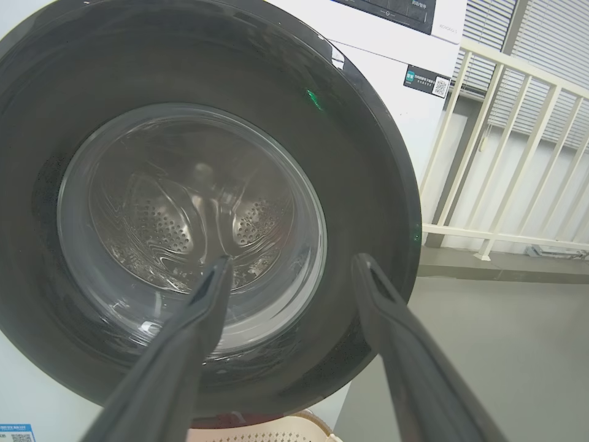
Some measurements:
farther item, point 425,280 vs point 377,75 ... point 425,280
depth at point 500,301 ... 143 cm
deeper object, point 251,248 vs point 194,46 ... point 251,248
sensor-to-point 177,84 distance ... 29 cm
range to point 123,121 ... 31 cm
